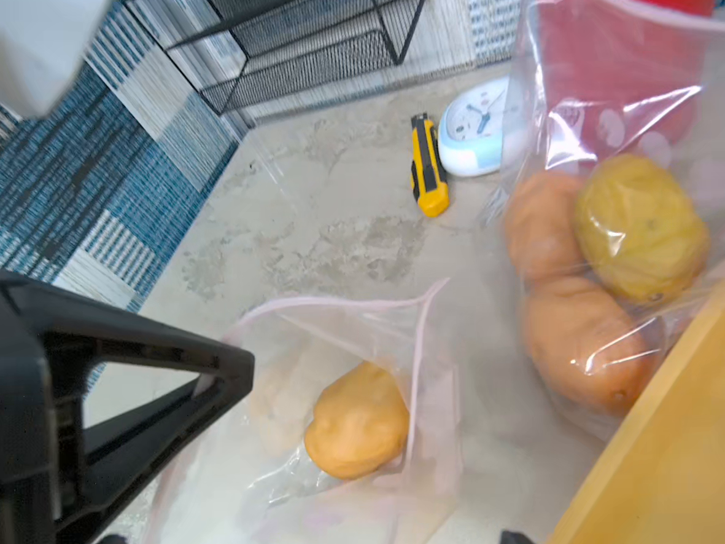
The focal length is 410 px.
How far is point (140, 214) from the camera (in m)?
0.69
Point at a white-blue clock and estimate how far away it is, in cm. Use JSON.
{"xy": [472, 120], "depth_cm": 43.3}
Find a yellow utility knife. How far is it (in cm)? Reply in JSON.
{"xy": [431, 191], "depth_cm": 42.9}
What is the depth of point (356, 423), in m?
0.29
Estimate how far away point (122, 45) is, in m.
0.64
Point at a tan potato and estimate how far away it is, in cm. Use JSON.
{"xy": [582, 337], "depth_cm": 24.1}
